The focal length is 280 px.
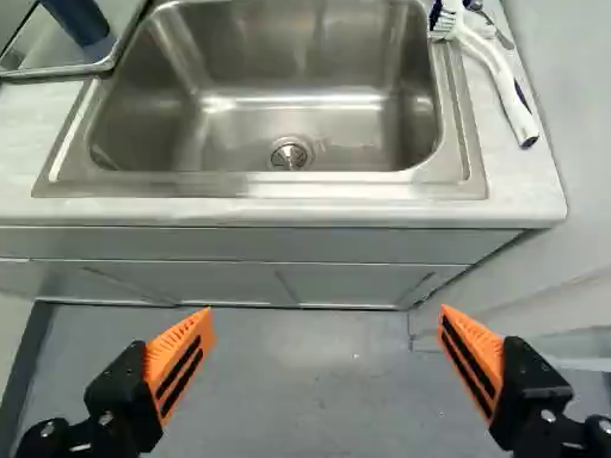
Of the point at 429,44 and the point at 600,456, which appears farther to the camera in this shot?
the point at 429,44

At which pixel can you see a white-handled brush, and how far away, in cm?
(503, 76), 40.0 cm

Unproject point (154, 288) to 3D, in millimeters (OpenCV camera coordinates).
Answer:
(-441, 176, 861)

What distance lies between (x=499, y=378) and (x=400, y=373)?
1.076 m

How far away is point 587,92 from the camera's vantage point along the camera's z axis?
12.05 inches

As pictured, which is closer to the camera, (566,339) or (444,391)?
(566,339)

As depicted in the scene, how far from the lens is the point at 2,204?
0.428m

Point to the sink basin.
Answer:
[290,84]

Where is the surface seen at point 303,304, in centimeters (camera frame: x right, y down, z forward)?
(-0.4, 28.0, 103.8)

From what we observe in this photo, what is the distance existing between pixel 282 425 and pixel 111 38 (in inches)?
46.12

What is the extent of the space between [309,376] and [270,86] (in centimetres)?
96.9

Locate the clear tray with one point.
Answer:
(63, 68)

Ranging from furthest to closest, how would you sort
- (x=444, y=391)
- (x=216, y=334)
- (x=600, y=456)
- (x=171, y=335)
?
(x=216, y=334)
(x=444, y=391)
(x=171, y=335)
(x=600, y=456)

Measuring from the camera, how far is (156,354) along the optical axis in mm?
133

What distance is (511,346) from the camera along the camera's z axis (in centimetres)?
11.9

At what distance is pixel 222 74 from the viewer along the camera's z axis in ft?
2.347

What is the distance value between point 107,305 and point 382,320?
114.6cm

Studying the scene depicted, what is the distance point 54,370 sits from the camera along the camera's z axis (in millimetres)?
1141

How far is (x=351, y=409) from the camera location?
0.993 metres

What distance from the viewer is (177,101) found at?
0.678 metres
